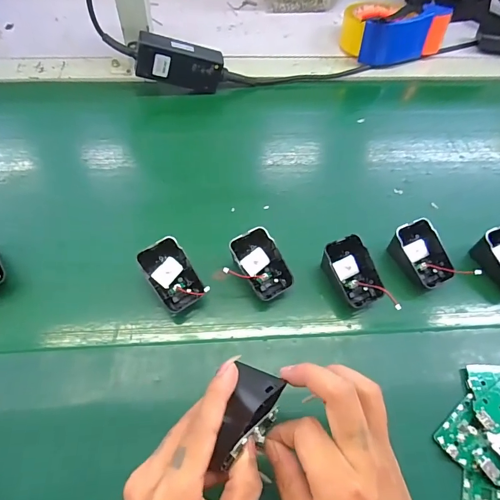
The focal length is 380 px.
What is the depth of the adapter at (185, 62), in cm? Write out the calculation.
Opposite edges: (136, 53), (223, 76)
Actual span ≈ 12.3 cm
Span in pixels = √((223 - 136)² + (76 - 53)²) = 90 px
Depth = focal length · actual span / span in pixels = 380 · 12.3 / 90 = 51.9 cm
